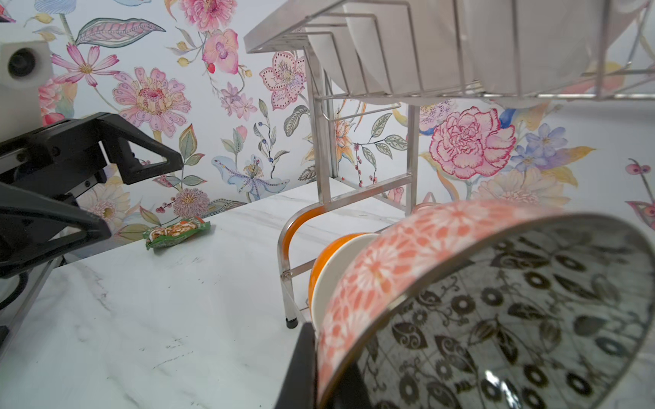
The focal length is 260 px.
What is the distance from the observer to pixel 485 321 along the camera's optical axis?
0.128 m

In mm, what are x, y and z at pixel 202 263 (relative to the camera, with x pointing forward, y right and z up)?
(498, -246, -107)

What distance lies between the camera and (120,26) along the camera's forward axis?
1.661ft

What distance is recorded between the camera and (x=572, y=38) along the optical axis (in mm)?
92

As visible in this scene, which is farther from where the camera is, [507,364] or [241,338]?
[241,338]

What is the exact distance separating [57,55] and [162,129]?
21.3 centimetres

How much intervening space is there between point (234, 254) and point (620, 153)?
620 millimetres

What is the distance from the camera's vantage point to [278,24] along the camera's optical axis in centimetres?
15.4

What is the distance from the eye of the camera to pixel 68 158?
0.214 meters

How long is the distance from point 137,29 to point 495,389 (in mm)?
768

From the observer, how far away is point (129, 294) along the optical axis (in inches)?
17.23

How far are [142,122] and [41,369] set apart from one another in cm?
46.2

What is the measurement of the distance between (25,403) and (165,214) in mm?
427

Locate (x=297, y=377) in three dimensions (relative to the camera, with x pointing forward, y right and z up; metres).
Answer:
(0.069, -0.008, -0.043)

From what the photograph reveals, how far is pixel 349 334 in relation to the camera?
0.221 feet

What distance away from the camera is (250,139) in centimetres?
73.0

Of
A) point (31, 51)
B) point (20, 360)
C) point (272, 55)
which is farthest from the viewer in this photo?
point (272, 55)

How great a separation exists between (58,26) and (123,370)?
0.600m

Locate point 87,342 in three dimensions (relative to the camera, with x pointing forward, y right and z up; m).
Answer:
(0.361, -0.341, -0.183)

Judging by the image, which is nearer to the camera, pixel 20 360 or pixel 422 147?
pixel 20 360

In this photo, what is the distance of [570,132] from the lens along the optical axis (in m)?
0.376

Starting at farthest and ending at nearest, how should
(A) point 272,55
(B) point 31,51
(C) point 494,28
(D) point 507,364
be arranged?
(A) point 272,55
(B) point 31,51
(D) point 507,364
(C) point 494,28

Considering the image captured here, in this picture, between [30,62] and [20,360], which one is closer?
[30,62]
